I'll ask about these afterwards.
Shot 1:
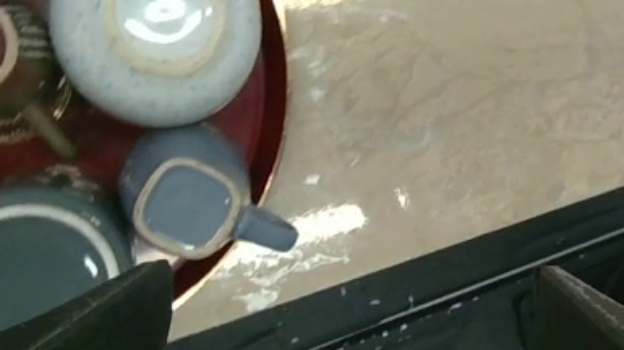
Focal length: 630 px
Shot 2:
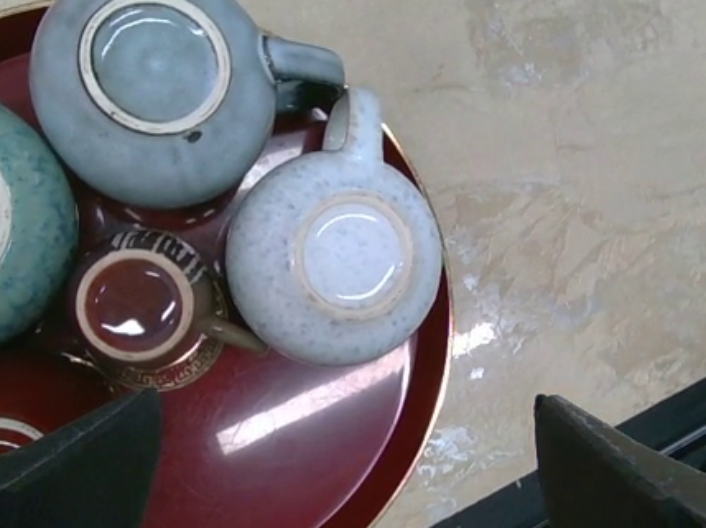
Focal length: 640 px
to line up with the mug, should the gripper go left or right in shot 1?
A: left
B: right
A
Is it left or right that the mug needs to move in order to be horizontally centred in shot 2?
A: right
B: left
A
